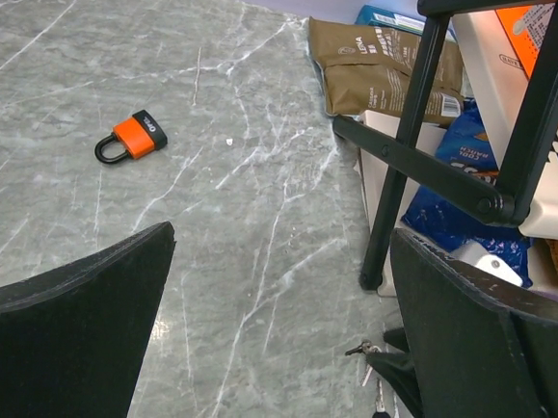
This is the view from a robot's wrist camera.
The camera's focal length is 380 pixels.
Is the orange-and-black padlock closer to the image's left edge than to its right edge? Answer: yes
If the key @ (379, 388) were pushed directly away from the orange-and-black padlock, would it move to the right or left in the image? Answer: right
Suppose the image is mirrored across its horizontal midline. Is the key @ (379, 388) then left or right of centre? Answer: right
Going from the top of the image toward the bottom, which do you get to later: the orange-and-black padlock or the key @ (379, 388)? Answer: the key
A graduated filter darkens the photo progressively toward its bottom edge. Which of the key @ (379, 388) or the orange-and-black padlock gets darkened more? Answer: the key
